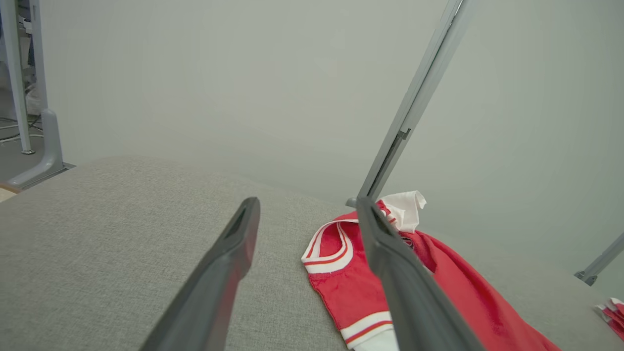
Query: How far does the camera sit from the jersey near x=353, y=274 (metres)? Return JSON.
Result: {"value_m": 0.267}
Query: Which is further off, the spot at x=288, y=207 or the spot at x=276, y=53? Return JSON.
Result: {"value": "spot at x=276, y=53"}
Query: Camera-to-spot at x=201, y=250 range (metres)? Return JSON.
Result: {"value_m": 0.249}
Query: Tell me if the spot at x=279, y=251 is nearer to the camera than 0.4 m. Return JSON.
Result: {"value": true}
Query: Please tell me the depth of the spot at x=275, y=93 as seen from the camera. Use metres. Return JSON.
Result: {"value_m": 0.664}
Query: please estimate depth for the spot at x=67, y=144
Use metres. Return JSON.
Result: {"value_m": 0.716}
